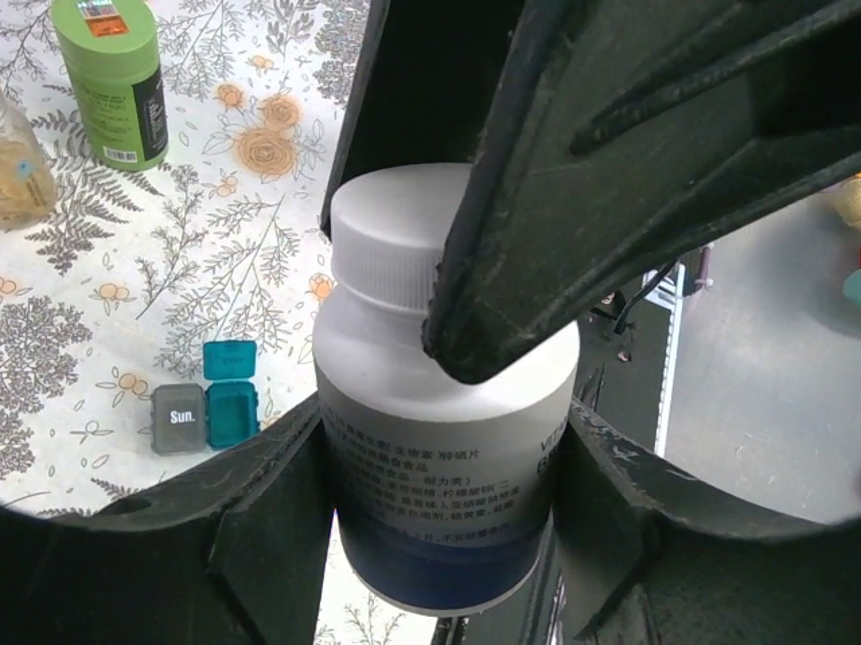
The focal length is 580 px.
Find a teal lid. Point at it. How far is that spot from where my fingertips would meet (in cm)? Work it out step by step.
Where the fingertips would meet: at (443, 401), depth ≈ 14.9 cm
Teal lid: at (229, 355), depth ≈ 31.9 cm
Forward = object depth - fingertip depth = 31.9 - 14.9 = 17.0 cm
Right of the fingertips ≈ -12.1 cm
Down from the fingertips ≈ -0.4 cm
Total distance = sqrt(forward^2 + right^2 + down^2) = sqrt(17.0^2 + (-12.1)^2 + (-0.4)^2) = 20.9 cm
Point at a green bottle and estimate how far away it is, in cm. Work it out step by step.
Position in the image: (106, 27)
Edges: (73, 88), (161, 78)
Span in pixels = sqrt((161 - 73)^2 + (88 - 78)^2) = 89 px
Actual span ≈ 4.8 cm
Depth = focal length * actual span / span in pixels = 580 * 4.8 / 89 = 31.3 cm
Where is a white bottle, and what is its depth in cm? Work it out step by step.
Position in the image: (443, 444)
Edges: (321, 403), (573, 375)
Span in pixels = sqrt((573 - 321)^2 + (403 - 375)^2) = 254 px
Actual span ≈ 4.5 cm
Depth = focal length * actual span / span in pixels = 580 * 4.5 / 254 = 10.3 cm
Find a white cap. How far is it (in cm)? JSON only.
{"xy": [396, 204], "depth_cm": 9.1}
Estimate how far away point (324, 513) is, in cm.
12.3
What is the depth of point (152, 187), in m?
0.396
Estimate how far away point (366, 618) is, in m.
0.345
